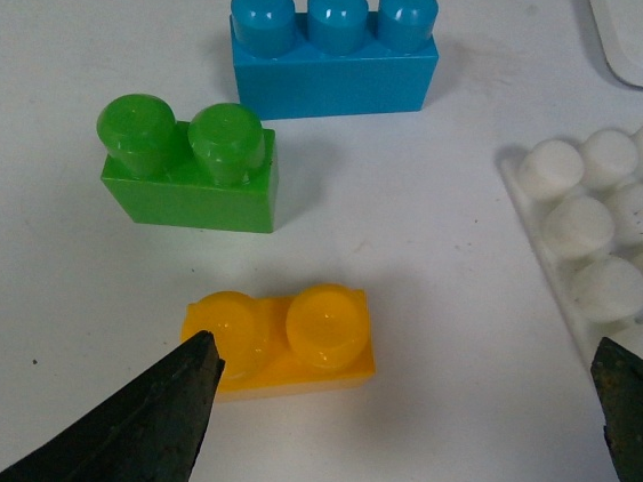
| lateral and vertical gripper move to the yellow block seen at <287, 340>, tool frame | 3.4 cm left / 3.1 cm down |
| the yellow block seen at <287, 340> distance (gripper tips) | 6.1 cm |
